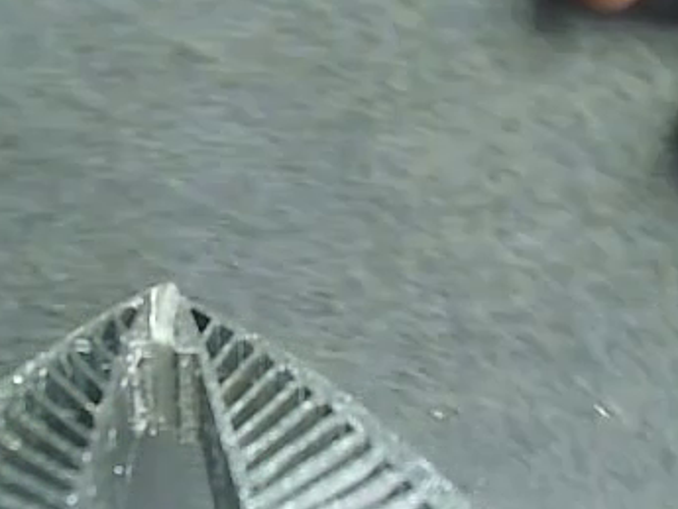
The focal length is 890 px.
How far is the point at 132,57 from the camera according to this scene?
15.2cm

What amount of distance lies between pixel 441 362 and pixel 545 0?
0.070 meters

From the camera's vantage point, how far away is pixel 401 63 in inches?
6.35

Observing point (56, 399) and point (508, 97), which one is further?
point (508, 97)

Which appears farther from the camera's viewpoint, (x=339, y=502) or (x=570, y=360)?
(x=570, y=360)

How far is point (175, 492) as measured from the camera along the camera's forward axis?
0.486 ft

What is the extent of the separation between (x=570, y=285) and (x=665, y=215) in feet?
0.075

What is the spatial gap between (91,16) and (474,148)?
7.3cm

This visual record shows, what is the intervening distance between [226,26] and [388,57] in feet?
0.098

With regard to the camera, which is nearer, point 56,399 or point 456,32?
point 56,399

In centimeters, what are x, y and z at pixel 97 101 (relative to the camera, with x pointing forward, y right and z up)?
(15.0, -4.2, 2.7)

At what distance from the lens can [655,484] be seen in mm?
170

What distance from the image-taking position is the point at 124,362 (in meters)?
0.116

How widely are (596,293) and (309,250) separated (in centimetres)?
5.4

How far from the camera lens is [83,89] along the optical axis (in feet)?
0.492

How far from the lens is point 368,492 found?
9.7 centimetres

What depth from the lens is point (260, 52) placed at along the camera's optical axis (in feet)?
0.512

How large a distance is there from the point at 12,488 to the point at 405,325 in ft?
0.273

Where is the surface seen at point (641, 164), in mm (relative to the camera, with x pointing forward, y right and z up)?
(171, 56, 17)

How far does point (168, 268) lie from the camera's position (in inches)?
6.00

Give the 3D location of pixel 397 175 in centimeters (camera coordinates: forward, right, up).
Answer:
(16.1, 1.1, 1.4)
